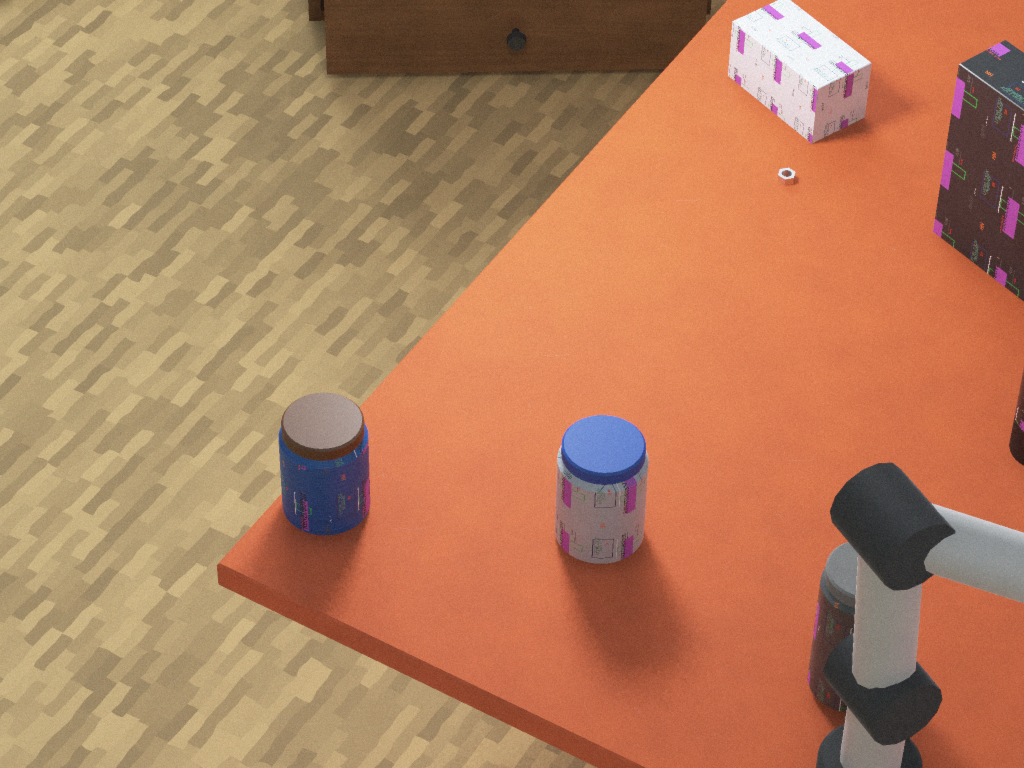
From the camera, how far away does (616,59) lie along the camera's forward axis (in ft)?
13.219

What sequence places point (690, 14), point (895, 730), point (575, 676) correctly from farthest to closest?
point (690, 14)
point (575, 676)
point (895, 730)

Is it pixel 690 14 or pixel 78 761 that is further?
pixel 690 14

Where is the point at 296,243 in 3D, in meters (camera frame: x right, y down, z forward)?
(-0.280, -0.183, 3.809)

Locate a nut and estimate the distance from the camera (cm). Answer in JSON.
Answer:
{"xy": [786, 179], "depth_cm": 296.1}

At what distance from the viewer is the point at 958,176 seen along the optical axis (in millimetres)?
2845

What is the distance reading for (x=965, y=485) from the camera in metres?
2.674

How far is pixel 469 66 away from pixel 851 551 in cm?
174.4

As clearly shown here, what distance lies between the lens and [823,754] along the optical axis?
2409 millimetres

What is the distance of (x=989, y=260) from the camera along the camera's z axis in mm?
2864

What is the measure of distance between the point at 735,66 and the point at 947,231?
31.7 cm

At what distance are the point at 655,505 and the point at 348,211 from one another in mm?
1296

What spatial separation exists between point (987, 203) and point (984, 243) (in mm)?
49

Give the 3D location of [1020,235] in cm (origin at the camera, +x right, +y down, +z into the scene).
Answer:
(48.7, -14.2, 280.7)

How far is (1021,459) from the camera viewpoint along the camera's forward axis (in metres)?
2.690

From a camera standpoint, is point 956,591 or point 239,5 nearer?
point 956,591

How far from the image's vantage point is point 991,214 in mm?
2829

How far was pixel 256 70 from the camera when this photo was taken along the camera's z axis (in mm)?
4060
